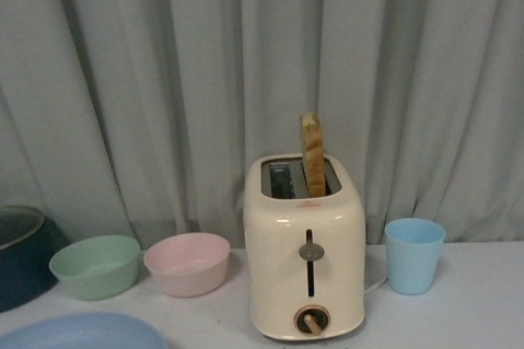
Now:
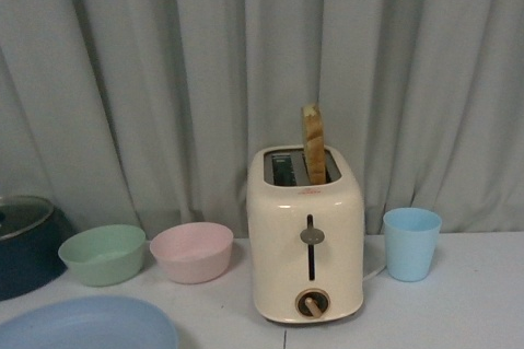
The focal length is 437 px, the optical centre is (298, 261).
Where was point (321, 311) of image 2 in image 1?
[320, 328]
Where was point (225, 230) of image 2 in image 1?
[222, 241]
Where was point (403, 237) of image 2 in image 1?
[405, 250]
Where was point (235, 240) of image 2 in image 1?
[232, 250]
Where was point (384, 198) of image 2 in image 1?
[385, 207]
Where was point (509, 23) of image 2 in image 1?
[514, 28]
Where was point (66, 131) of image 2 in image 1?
[57, 140]
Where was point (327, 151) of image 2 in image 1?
[327, 160]
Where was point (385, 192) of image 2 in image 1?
[386, 201]
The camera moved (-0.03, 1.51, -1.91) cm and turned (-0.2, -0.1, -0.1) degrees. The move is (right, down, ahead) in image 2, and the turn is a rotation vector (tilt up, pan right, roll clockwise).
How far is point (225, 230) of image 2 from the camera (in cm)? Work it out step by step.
In image 1: (222, 241)
Lens distortion: small
With the camera's turn undone = (222, 241) rotated by (0.2, 0.1, 0.1) degrees = (223, 239)
Parallax in y = 239 - 230 = 9 px, too small to triangulate
Depth ≈ 67.8 cm
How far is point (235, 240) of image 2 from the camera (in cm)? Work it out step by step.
In image 1: (232, 250)
Lens distortion: small
With the camera's turn undone = (232, 250) rotated by (0.2, 0.1, 0.1) degrees = (233, 248)
Parallax in y = 248 - 240 = 8 px, too small to triangulate
Depth ≈ 74.0 cm
